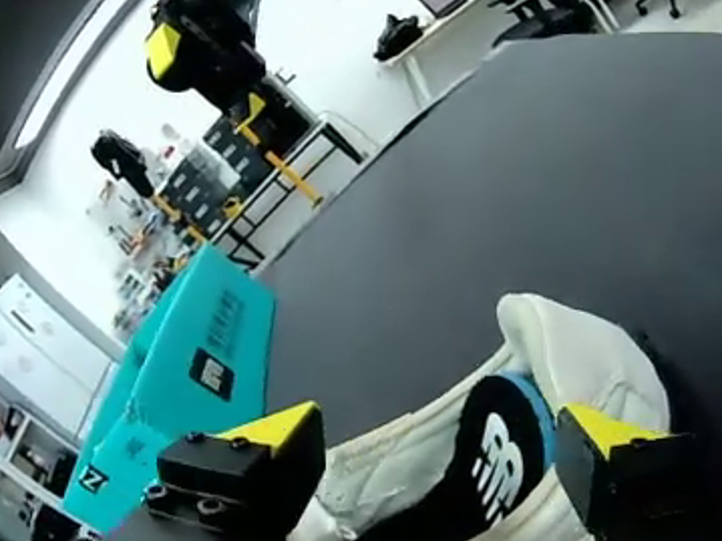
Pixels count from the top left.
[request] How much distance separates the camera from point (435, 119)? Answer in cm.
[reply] About 76.1 cm from the camera.
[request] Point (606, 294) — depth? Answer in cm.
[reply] Point (606, 294) sits about 24.0 cm away.
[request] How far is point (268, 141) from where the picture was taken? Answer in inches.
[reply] About 98.3 in.
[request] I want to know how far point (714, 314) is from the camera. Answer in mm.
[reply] Its depth is about 169 mm.
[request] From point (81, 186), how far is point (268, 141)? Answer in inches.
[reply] It's about 78.0 in.
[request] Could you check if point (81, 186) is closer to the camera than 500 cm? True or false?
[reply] True.
